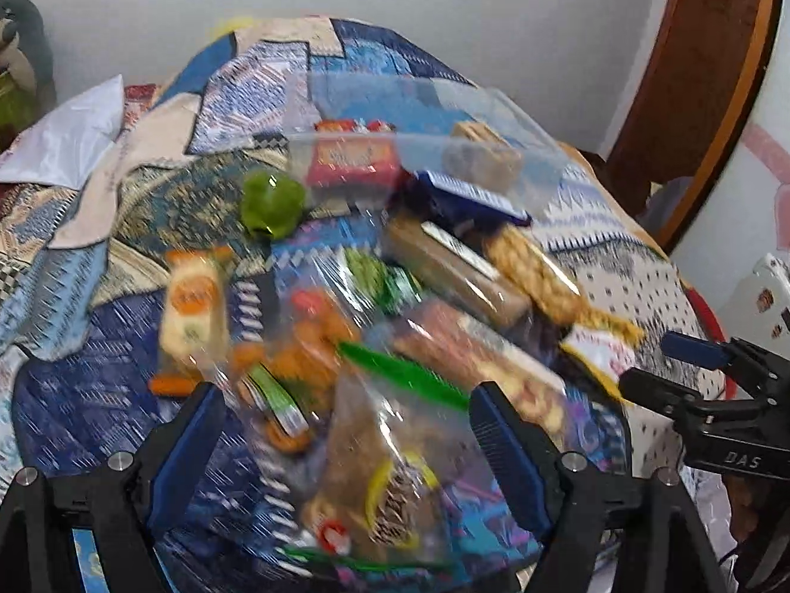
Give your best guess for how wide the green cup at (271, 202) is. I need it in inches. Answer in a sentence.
To grasp the green cup at (271, 202), the gripper must open about 2.0 in.
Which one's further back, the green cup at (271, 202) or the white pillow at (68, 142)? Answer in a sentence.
Of the green cup at (271, 202) and the white pillow at (68, 142), the one farther from the camera is the white pillow.
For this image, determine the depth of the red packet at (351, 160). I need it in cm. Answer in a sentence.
Looking through the camera, the red packet at (351, 160) is about 27.2 cm away.
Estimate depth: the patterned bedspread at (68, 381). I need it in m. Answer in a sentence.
The distance between the lens and the patterned bedspread at (68, 381) is 0.194 m.
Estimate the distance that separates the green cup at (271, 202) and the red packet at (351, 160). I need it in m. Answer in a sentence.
As the crow flies, the green cup at (271, 202) to the red packet at (351, 160) is 0.070 m.
